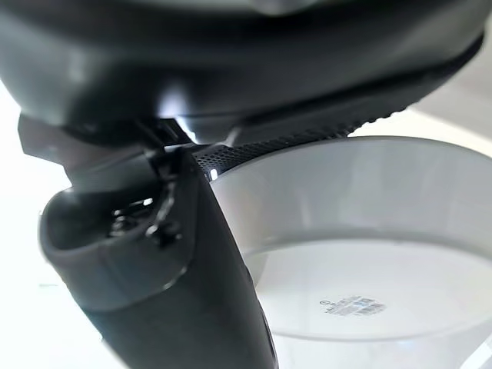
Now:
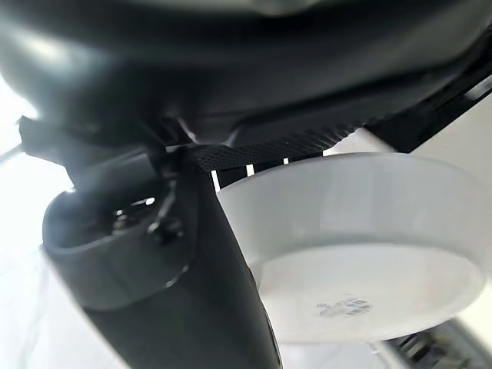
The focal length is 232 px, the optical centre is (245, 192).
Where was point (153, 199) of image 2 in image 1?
moved
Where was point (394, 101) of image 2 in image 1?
on the gripper
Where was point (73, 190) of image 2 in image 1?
on the gripper
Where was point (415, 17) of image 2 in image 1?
on the gripper
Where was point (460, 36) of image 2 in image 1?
on the gripper
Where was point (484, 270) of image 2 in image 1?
out of view
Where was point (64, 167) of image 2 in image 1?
on the gripper
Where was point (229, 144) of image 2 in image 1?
on the gripper
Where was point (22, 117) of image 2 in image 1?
on the gripper
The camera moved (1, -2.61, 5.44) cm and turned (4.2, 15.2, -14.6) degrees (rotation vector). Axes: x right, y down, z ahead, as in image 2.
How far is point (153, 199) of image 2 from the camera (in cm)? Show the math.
In image 1: it moved, so can't triangulate
Estimated depth ≈ 5.6 cm
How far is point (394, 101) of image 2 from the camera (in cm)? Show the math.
In image 1: it moves with the camera, so can't triangulate
Estimated depth ≈ 6.2 cm
